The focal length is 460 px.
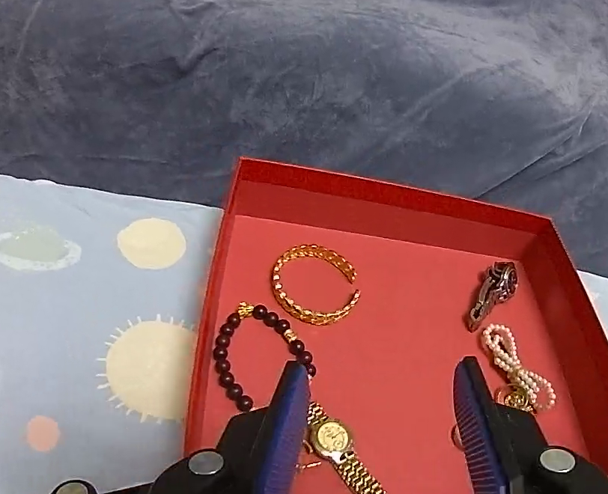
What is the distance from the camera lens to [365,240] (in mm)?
337

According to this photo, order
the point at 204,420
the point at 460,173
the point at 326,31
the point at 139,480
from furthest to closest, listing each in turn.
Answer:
the point at 460,173 → the point at 326,31 → the point at 204,420 → the point at 139,480

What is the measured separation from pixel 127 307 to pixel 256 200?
0.378 ft

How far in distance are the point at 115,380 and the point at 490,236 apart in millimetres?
280

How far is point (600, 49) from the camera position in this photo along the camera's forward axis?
921 millimetres

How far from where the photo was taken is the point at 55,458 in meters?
0.189

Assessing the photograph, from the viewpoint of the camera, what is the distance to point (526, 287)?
33.3 centimetres

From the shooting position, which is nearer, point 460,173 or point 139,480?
point 139,480

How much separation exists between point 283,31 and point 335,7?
12.2cm

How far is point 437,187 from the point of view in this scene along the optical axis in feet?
2.539

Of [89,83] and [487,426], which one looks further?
[89,83]

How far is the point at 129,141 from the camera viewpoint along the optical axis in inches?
30.20

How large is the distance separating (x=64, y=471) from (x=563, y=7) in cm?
130.1

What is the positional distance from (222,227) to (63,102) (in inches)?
25.68

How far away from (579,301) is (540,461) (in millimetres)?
250

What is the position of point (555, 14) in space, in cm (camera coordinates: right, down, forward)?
(60.4, -60.0, 93.9)

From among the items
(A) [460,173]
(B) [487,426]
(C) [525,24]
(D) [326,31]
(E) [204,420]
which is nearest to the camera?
(B) [487,426]

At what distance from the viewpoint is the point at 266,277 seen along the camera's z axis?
29.6 centimetres

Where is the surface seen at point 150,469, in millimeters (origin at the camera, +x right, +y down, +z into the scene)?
(-78, 104, 197)

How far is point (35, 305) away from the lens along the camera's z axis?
246 mm

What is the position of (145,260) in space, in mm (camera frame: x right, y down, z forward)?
(-103, 8, 289)

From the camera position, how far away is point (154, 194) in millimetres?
816

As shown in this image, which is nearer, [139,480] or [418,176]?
[139,480]
